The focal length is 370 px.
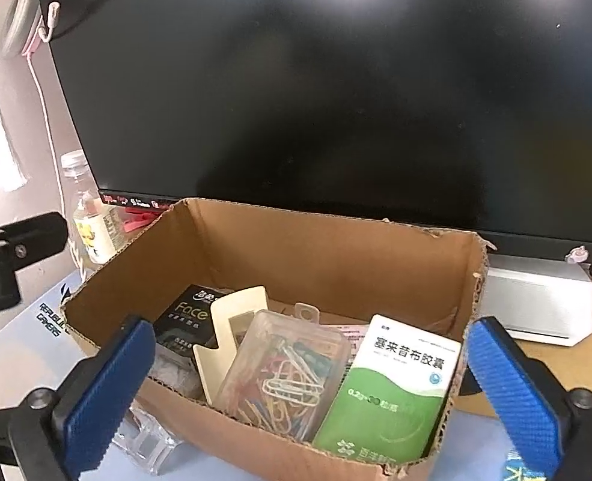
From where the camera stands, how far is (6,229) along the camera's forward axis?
0.12 metres

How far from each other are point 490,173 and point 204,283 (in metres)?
0.26

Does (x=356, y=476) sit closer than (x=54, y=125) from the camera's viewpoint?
Yes

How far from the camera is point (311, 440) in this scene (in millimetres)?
154

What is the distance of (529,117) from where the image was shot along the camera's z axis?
166mm

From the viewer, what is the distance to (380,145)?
0.21 m

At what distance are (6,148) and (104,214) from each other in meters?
0.15

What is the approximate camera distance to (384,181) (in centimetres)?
23.0

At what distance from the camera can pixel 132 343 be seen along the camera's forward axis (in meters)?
0.09

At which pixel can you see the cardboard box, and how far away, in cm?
(313,258), 28.1 cm

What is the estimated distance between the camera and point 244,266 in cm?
32.1

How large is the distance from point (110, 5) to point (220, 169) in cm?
16.2

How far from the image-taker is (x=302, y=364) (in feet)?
0.59

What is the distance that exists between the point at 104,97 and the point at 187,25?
0.12m

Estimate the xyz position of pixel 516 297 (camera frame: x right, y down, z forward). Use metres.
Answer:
(0.168, 0.047, 0.246)

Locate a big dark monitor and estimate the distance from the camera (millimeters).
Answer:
(403, 42), 170 millimeters

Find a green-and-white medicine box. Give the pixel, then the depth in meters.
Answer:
(391, 390), 0.157 meters

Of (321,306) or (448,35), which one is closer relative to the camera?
(448,35)

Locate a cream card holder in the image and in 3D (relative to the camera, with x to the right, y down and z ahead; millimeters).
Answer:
(229, 330), at (-41, 55, 219)

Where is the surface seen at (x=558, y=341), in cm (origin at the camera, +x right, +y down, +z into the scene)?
(21.7, 9.0, 24.4)

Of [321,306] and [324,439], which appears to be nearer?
[324,439]
